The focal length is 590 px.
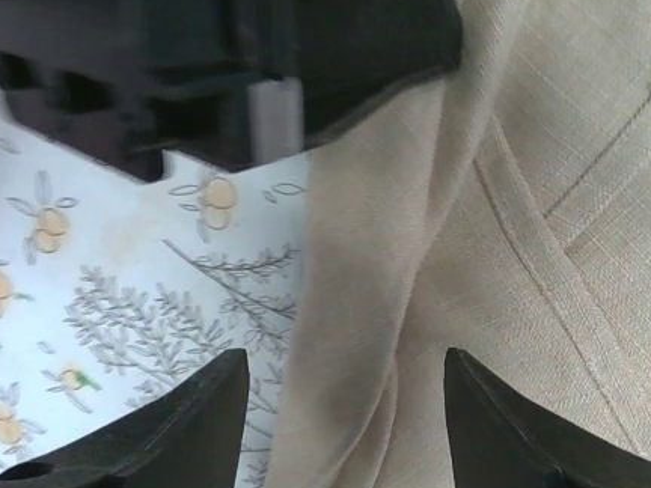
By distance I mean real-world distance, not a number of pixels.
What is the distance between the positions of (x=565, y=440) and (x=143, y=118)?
7.3 cm

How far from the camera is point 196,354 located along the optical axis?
20.1cm

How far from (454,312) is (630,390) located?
57 mm

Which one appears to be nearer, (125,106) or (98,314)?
(125,106)

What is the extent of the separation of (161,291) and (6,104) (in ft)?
0.328

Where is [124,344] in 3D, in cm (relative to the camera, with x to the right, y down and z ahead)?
(-7.0, 3.5, 20.7)

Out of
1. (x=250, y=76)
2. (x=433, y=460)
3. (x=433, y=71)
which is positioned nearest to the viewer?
(x=250, y=76)

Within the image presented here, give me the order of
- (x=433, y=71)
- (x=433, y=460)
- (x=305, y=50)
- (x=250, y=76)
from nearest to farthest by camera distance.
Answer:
(x=250, y=76) < (x=305, y=50) < (x=433, y=71) < (x=433, y=460)

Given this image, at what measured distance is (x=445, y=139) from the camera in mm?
157

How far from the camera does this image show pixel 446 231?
0.561 ft

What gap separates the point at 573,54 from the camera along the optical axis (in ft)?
0.499

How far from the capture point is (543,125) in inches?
6.21

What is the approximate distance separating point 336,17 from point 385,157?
0.052 metres

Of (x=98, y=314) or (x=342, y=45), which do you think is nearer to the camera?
(x=342, y=45)

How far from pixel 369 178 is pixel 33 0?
0.315 feet

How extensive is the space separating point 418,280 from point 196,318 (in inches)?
2.95

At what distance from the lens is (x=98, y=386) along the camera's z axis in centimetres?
21.4

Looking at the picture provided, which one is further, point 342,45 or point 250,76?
point 342,45

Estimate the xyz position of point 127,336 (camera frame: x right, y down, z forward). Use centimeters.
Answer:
(-6.8, 3.2, 20.5)

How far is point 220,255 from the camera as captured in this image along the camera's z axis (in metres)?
0.189

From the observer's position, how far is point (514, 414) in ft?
0.319

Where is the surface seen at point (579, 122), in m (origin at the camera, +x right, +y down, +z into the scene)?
(0.067, -0.032, 0.155)

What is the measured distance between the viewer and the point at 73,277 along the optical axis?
205mm
